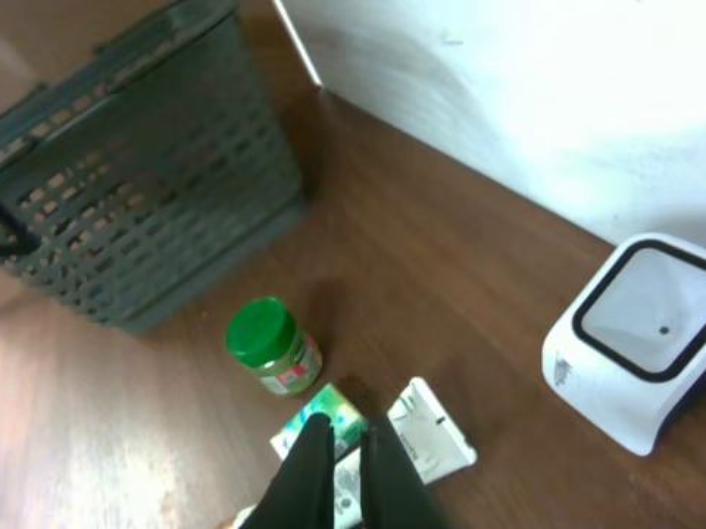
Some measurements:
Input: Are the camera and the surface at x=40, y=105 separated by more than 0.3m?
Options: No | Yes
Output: Yes
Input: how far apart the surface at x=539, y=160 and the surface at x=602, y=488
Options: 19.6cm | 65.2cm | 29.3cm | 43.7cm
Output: 29.3cm
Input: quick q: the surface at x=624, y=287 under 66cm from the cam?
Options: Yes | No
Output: Yes
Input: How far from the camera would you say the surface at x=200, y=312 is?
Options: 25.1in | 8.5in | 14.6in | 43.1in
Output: 25.1in
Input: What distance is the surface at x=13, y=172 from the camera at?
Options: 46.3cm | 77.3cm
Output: 46.3cm
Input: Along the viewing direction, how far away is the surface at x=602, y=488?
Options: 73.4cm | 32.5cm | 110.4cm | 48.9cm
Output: 32.5cm
